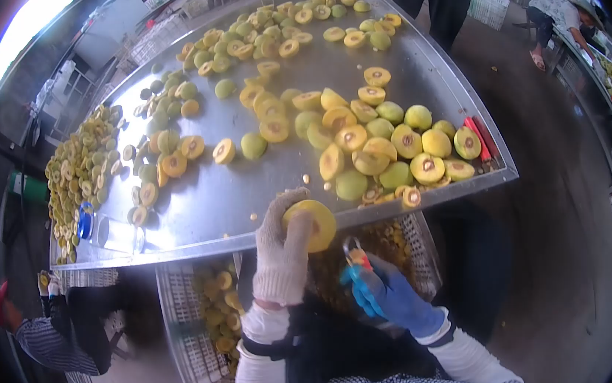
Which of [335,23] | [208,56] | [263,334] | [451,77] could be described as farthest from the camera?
[208,56]

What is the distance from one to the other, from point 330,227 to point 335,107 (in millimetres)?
249

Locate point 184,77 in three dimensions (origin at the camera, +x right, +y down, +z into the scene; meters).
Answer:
(-0.487, -0.454, 0.725)

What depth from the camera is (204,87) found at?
668 millimetres

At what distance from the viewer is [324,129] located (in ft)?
1.445

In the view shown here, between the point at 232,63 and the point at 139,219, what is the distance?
1.855 ft

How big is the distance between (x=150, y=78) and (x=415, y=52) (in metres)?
1.214

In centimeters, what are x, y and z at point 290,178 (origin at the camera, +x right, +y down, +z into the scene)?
(-3.2, -2.6, 45.9)

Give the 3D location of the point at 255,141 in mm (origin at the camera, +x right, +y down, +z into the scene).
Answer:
(-111, -109, 480)

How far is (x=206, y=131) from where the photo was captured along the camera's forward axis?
58.6 cm

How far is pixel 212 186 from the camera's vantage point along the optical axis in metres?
0.499

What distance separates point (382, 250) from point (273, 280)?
475 mm

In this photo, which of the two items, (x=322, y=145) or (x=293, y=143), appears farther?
(x=293, y=143)

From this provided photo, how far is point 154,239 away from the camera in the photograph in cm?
50.7

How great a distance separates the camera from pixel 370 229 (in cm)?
67.8

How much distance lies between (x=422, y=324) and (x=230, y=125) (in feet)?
1.987

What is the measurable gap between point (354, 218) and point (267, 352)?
24.4 cm

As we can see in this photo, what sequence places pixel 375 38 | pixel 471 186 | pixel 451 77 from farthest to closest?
pixel 375 38 → pixel 451 77 → pixel 471 186

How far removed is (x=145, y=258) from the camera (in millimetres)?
438

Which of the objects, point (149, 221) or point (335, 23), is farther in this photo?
point (335, 23)

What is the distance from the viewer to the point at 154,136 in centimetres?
56.2

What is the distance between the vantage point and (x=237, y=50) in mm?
639

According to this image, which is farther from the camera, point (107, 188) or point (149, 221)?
point (107, 188)
